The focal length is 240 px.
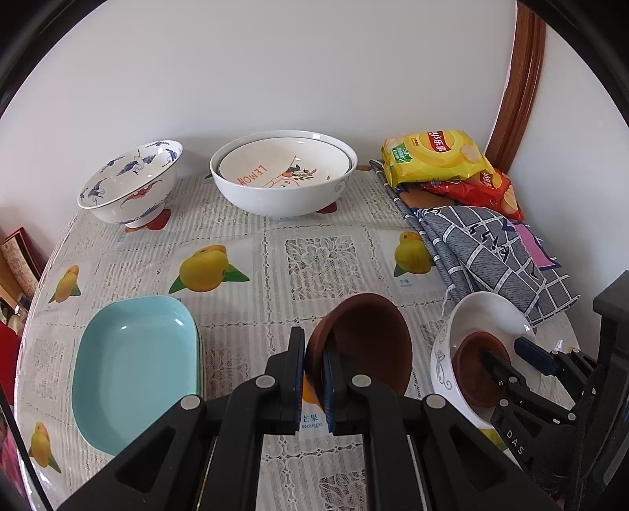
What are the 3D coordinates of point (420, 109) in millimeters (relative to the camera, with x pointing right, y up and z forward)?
(219, 326, 362)

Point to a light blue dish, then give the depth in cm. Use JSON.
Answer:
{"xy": [134, 365], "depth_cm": 16.8}

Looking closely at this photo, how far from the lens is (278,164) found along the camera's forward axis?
1.187 ft

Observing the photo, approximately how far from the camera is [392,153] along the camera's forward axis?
1.103 ft

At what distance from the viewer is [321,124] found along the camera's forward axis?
371 mm

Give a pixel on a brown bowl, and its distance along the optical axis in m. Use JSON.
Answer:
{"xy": [370, 342], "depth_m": 0.133}

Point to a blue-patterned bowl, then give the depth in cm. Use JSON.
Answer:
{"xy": [130, 184], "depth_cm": 31.0}

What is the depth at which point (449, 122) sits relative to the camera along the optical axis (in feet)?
1.257

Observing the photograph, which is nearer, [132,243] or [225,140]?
[132,243]

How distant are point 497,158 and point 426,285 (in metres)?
0.478

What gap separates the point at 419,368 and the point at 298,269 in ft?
0.524

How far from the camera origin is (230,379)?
0.598ft

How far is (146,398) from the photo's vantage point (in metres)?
0.154

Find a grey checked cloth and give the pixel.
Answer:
[491, 251]

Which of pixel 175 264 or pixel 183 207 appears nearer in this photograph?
pixel 175 264

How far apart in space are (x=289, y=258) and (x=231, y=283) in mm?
69

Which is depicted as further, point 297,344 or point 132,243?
point 132,243

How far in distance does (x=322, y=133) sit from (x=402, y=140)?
14.3 centimetres

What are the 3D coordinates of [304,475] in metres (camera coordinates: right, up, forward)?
(-0.005, -0.155, 0.138)

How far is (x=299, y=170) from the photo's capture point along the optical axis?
36.3cm

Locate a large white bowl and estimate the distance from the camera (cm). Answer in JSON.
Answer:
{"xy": [283, 181], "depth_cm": 34.2}

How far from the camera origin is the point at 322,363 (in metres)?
0.098
